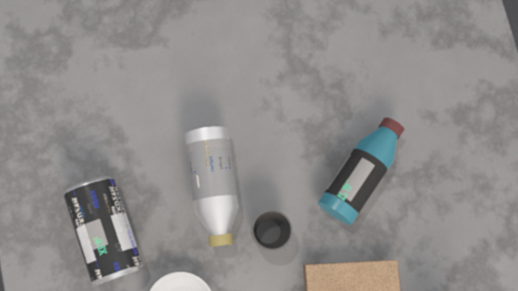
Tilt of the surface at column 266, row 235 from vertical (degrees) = 90
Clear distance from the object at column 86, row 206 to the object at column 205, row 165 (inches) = 3.2
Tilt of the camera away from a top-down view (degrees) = 11
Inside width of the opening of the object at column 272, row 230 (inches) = 1.8
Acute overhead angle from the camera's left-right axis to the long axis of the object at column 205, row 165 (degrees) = 82
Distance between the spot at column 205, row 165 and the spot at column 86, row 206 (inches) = 5.9
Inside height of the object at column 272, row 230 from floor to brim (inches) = 1.8
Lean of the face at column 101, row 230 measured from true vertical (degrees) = 86
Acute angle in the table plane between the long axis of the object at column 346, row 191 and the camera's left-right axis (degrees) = 56
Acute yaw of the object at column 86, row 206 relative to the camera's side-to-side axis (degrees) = 70
